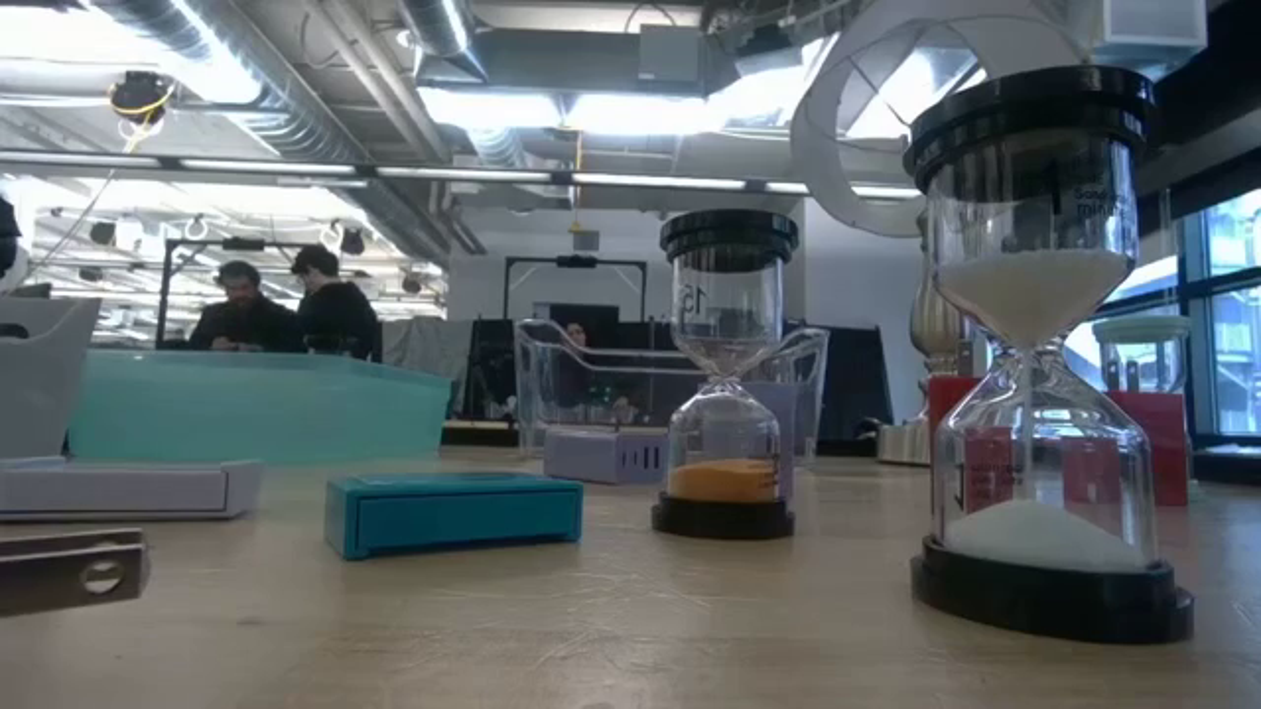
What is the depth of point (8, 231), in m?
0.403
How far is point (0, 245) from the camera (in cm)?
40.5
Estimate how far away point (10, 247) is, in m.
0.412
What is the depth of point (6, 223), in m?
0.404
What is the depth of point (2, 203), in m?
0.406
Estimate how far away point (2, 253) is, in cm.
40.6
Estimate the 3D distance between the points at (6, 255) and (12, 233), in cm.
1.5
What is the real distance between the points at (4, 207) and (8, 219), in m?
0.008
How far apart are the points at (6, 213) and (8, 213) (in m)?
0.002
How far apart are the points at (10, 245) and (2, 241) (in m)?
0.006
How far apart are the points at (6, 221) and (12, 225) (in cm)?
0.4
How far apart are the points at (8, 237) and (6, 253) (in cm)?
1.1
